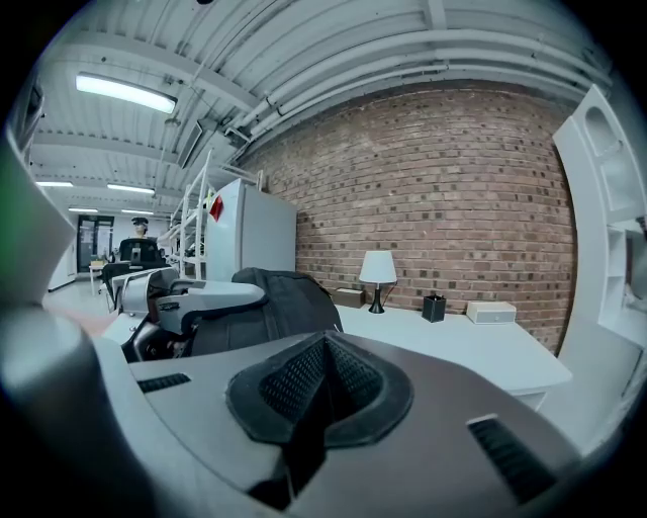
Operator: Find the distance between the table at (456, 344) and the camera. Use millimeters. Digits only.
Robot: 437
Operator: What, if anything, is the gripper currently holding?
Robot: Nothing visible
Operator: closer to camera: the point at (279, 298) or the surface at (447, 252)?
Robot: point at (279, 298)
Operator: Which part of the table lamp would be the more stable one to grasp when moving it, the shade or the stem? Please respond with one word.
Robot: Stem
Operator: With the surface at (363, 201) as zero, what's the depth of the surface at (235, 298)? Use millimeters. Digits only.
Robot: -889
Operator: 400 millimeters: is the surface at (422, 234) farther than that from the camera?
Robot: Yes
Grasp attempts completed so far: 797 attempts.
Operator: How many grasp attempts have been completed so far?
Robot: A total of 797 attempts have been completed so far.
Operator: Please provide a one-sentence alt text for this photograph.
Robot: A fisheye view shows an indoor workspace with a white desk and a lamp against a brick wall.
